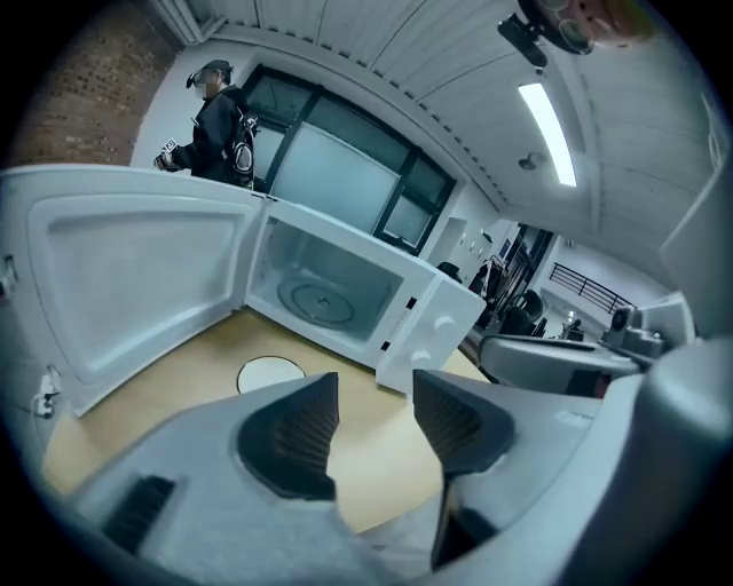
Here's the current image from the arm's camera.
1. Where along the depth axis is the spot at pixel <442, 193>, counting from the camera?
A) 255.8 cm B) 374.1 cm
A)
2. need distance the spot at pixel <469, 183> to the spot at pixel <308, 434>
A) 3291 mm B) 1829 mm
A)
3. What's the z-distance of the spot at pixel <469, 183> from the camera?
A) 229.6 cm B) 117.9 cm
A)
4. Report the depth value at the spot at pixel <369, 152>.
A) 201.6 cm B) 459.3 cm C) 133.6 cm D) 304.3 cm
A)
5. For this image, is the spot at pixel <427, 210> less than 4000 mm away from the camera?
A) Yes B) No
A)
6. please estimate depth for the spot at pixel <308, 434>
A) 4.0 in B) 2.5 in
B)
